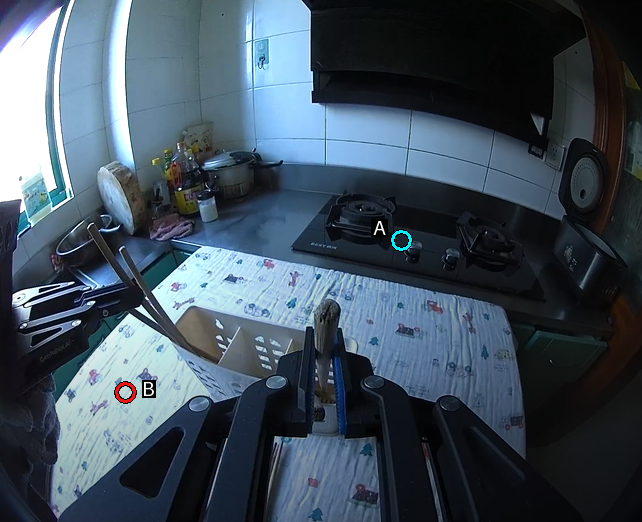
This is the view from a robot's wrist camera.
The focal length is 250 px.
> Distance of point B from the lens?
284 mm
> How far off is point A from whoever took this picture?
694 mm
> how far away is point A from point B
762 mm
